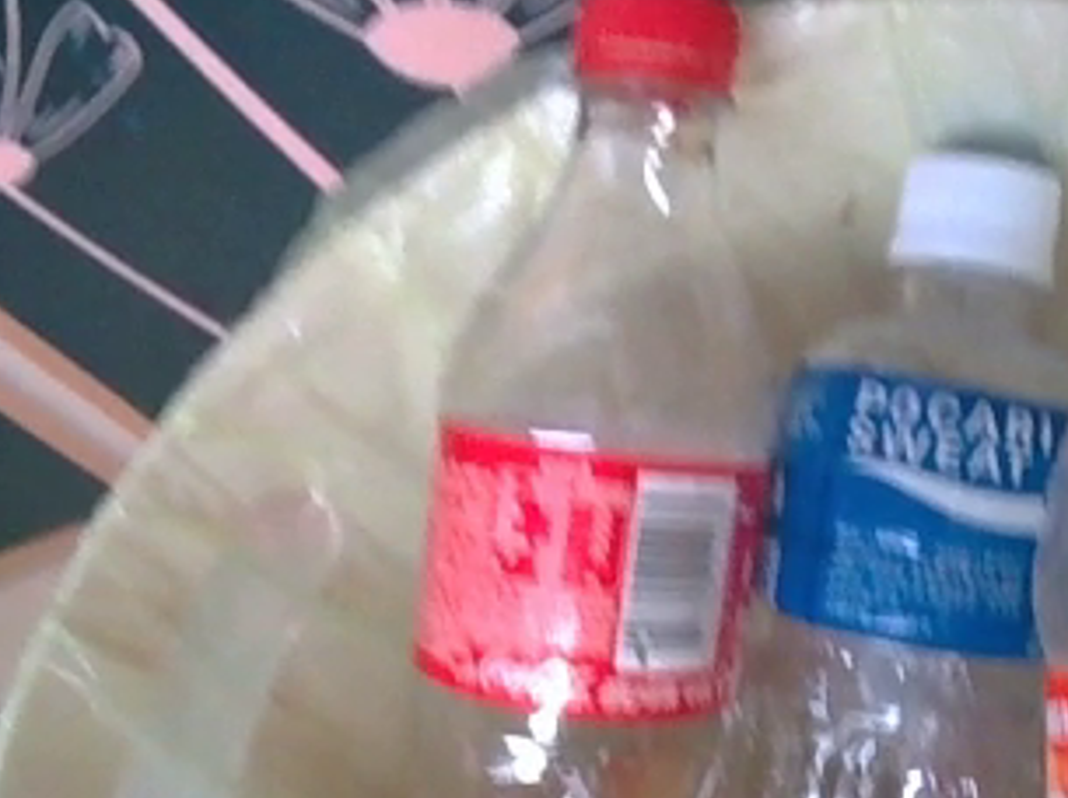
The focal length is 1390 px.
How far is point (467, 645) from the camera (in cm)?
23.7
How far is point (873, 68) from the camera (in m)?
0.26
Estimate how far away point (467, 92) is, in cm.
41.5
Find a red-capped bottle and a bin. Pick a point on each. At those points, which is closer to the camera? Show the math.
Red-capped bottle: at (604, 407), depth ≈ 23.3 cm
Bin: at (208, 694), depth ≈ 28.4 cm
Depths: 23.3 < 28.4
Closer to the camera: red-capped bottle
